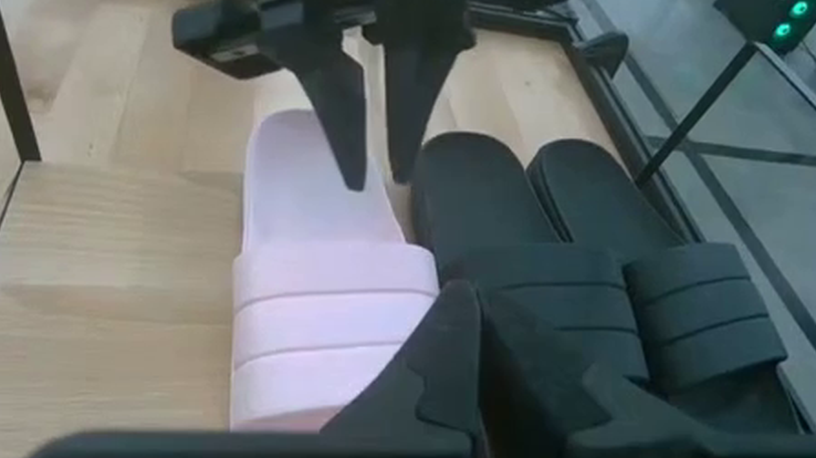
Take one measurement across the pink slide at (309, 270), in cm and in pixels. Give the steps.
Real span ~ 8.7 cm
Opposite edges: (234, 269), (435, 274)
Apparent span = sqrt((435 - 234)**2 + (274 - 269)**2) = 201 px
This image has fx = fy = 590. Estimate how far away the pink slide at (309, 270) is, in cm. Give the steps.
Distance from the camera = focal length * real span / apparent span = 590 * 8.7 / 201 = 25.5 cm
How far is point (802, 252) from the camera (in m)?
2.096
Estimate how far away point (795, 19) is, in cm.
308.1
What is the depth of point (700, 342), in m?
0.285
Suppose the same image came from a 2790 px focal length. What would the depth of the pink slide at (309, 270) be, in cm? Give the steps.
Distance from the camera = focal length * real span / apparent span = 2790 * 8.7 / 201 = 120.8 cm
